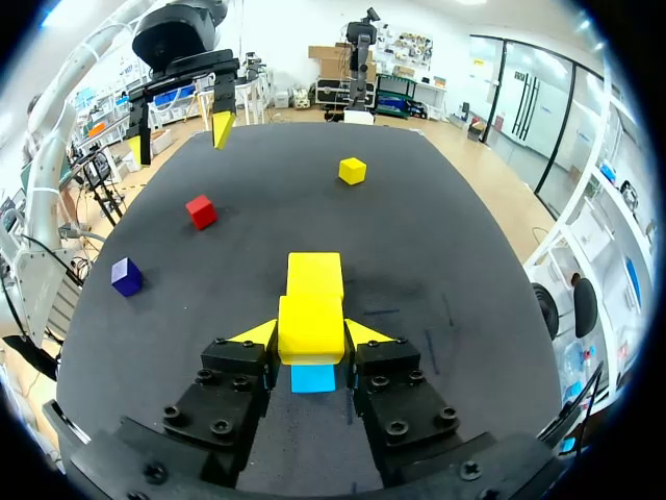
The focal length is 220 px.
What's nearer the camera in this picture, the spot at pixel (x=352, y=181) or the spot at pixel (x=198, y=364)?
Going with the spot at pixel (x=198, y=364).
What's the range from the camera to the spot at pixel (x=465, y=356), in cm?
Somewhere near 15.8 centimeters.
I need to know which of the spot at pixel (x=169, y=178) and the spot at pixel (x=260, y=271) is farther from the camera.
The spot at pixel (x=169, y=178) is further away.
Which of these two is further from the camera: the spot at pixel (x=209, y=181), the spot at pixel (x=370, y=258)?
The spot at pixel (x=209, y=181) sits farther back.
